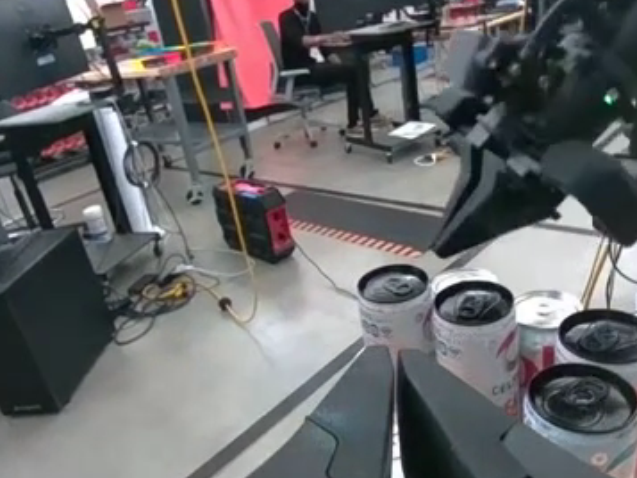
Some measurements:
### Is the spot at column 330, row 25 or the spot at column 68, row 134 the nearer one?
the spot at column 68, row 134

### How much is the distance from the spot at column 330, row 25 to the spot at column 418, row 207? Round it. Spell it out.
one hundred forty-six centimetres

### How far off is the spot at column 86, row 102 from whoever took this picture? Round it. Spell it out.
three hundred nine centimetres

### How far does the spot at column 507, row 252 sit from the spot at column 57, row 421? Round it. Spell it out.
two hundred fifteen centimetres

